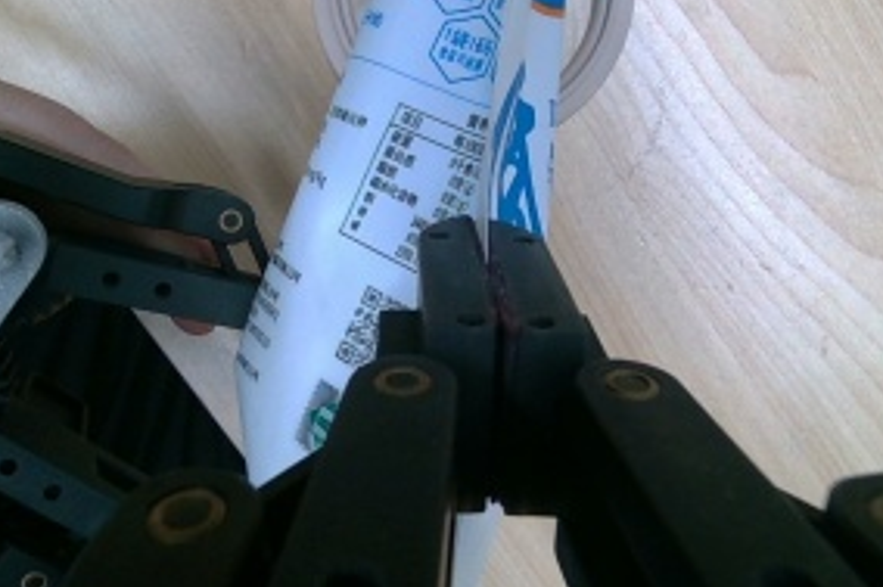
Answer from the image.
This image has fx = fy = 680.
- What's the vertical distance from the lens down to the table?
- 10.2 inches.
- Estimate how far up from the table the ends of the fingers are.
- 5.9 inches.
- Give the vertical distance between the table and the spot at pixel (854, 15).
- 0.0 inches.
